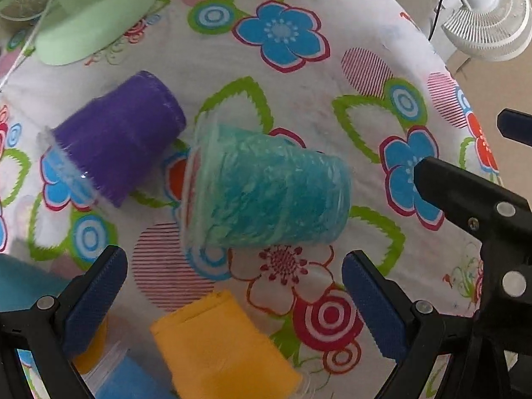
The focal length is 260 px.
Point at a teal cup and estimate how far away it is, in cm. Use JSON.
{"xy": [268, 192], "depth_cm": 11.3}
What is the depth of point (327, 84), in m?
0.192
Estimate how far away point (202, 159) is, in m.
0.108
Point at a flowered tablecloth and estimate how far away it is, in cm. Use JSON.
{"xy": [315, 99], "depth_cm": 18.9}
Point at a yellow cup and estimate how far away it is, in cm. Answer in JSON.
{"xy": [222, 356], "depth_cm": 10.0}
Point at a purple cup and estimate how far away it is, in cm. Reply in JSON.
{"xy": [117, 137], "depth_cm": 13.1}
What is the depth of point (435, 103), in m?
0.184
